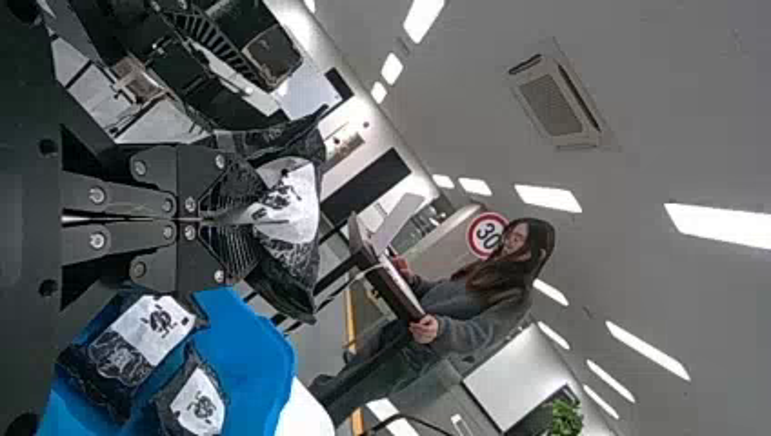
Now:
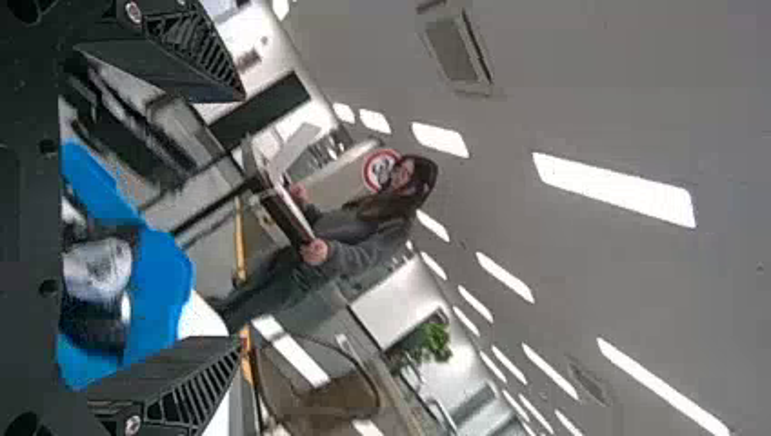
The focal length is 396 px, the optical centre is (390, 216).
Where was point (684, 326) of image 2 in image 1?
out of view
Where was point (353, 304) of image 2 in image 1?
[467, 379]
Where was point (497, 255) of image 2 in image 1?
[633, 326]
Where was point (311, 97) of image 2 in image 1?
[411, 170]
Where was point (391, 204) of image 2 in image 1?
[505, 272]
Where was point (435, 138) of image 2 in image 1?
[542, 197]
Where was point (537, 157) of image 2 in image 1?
[672, 208]
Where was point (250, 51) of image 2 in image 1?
[354, 135]
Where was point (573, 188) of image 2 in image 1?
[726, 238]
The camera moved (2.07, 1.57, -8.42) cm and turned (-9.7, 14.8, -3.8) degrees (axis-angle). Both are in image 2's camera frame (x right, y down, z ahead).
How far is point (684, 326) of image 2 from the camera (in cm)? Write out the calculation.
Same point in image 1: out of view, so can't triangulate
Depth by eye ≈ 287.7 cm
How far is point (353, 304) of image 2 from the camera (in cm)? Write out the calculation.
Same point in image 1: (467, 379)
Lens distortion: small
Without the rotation = (467, 379) rotated by (9.7, -14.8, 3.8) degrees = (354, 304)
Parallax in x = 354 - 353 = 1 px, too small to triangulate
Depth by eye ≈ 780.7 cm
